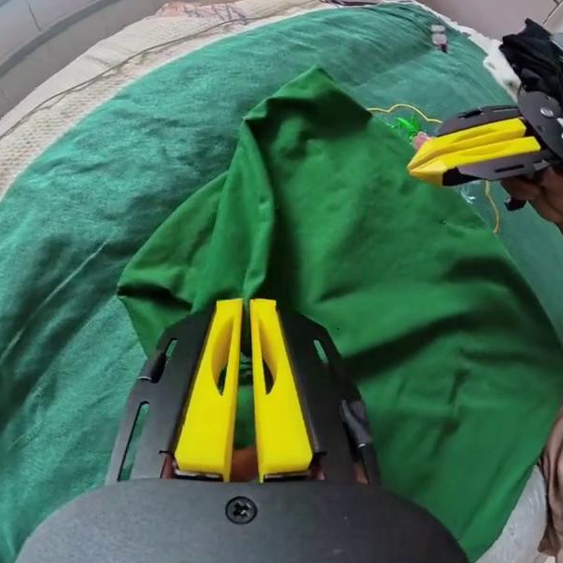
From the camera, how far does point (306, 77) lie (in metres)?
0.271

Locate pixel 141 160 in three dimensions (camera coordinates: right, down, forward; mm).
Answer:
(-141, -130, 238)

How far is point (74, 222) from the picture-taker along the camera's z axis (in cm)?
21.1

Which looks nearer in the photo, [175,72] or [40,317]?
[40,317]

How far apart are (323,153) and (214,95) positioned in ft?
0.481

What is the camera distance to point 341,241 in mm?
240

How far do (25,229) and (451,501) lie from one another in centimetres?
55.3

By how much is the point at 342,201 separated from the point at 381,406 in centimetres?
19.3

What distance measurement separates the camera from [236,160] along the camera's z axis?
0.245 m

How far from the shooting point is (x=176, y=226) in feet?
0.759

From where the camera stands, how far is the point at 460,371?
238 mm

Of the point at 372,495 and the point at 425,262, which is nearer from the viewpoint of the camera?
the point at 372,495

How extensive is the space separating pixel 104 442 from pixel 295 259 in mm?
247

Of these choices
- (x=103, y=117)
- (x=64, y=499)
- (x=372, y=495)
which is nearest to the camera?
(x=372, y=495)

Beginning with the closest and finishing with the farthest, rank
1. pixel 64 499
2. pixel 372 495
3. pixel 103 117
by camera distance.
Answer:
pixel 372 495, pixel 64 499, pixel 103 117

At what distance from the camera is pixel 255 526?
0.127 ft

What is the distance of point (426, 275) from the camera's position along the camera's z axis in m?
0.264

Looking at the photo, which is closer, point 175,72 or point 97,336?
point 97,336

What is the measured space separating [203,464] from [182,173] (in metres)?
0.262

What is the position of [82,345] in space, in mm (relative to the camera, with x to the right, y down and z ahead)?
(-191, 58, 204)

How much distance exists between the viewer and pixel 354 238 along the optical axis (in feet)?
0.809

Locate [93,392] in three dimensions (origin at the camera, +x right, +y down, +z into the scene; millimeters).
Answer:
(-174, 101, 192)

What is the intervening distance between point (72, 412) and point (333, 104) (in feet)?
1.439
